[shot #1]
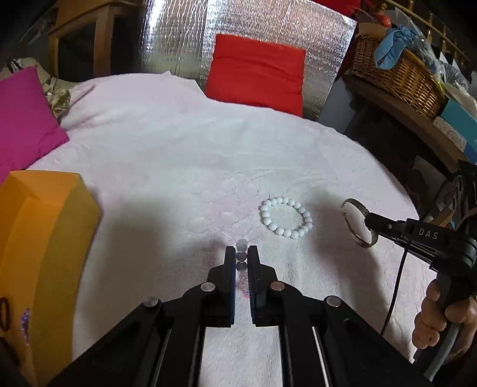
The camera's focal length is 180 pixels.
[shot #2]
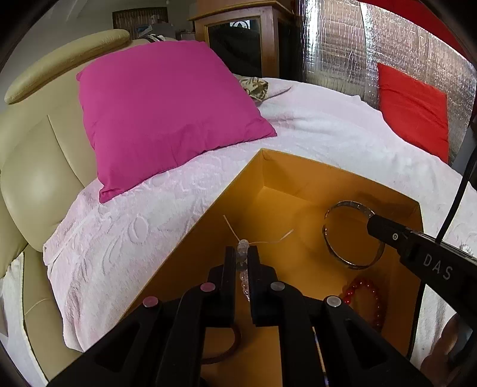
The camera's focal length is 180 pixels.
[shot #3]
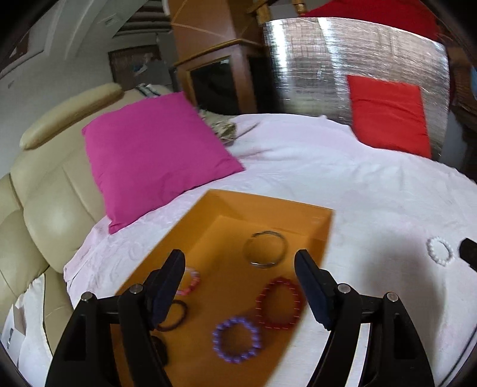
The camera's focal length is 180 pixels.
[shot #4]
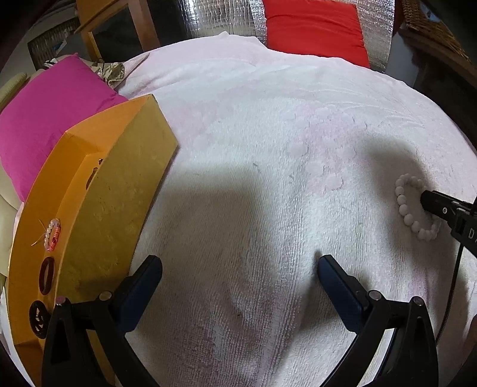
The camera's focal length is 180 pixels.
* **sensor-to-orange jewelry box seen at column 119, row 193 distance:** 10.5 centimetres.
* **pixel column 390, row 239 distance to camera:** 10.0 centimetres.
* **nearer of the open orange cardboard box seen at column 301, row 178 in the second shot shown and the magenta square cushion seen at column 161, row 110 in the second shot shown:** The open orange cardboard box.
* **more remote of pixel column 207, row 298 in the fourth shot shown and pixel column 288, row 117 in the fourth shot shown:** Pixel column 288, row 117 in the fourth shot shown.
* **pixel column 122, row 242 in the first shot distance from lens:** 16.3 centimetres.
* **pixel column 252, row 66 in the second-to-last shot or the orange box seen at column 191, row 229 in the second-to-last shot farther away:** Pixel column 252, row 66 in the second-to-last shot.
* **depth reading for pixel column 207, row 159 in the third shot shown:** 44.8 centimetres.
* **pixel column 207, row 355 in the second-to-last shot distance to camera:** 14.9 centimetres.
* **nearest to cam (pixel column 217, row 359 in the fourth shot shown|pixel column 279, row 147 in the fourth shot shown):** Pixel column 217, row 359 in the fourth shot shown.
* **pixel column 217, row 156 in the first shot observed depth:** 28.3 centimetres.
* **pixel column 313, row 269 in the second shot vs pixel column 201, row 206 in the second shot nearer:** Pixel column 313, row 269 in the second shot.
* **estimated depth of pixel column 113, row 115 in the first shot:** 34.5 centimetres.
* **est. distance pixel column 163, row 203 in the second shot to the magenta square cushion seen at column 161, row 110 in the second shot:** 16.0 centimetres.
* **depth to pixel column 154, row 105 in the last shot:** 12.3 centimetres.
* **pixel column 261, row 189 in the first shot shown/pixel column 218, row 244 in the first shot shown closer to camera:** Pixel column 218, row 244 in the first shot shown.
